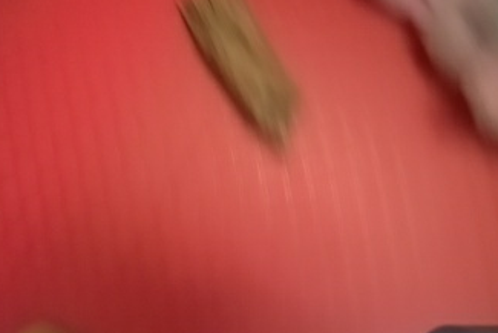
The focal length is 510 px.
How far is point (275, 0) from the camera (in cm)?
18.9
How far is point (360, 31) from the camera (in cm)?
18.6
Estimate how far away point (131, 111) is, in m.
0.192
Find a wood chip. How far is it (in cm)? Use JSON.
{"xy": [229, 37], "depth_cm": 17.6}
